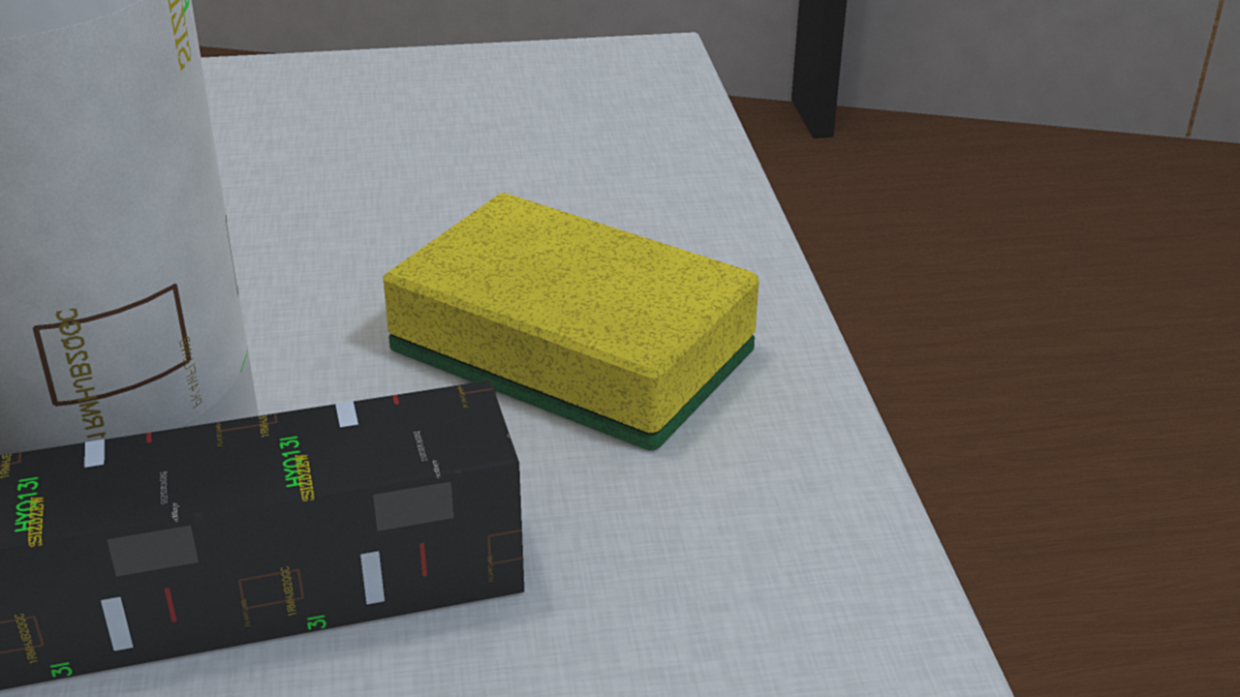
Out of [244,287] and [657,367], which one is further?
[244,287]

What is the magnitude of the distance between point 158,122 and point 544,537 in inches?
6.07

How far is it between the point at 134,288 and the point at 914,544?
0.725ft

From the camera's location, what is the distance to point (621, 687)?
37.6 centimetres

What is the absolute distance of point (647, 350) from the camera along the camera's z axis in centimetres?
44.5

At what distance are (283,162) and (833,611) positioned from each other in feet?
1.047

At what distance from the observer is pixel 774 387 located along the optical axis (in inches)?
18.97

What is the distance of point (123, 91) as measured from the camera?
0.344m

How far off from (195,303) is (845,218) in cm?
199.6

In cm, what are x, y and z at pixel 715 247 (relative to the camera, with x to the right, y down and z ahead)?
(3.5, -3.8, 55.4)

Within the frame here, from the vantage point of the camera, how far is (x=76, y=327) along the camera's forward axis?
14.36 inches

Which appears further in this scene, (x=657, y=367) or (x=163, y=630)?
(x=657, y=367)

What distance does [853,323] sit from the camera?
6.816 feet

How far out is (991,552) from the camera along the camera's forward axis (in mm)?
1696

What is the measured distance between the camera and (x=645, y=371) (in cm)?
43.9

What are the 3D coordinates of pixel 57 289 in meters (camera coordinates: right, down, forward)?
(-0.135, -0.014, 0.358)

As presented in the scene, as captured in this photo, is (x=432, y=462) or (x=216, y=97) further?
(x=216, y=97)
